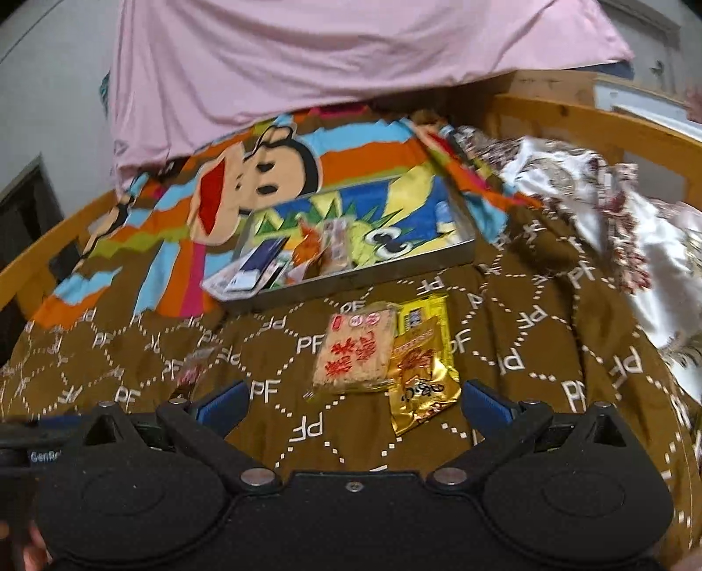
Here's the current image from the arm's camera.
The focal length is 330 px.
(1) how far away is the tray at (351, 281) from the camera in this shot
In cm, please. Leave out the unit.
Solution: 41.4
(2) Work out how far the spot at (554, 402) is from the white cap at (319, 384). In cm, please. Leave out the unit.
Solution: not in the image
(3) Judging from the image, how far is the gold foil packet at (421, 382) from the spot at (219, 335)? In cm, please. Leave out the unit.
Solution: 25.9
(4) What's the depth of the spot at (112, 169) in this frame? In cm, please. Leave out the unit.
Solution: 76.3
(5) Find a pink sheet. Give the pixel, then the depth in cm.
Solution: (351, 66), 66.0 cm
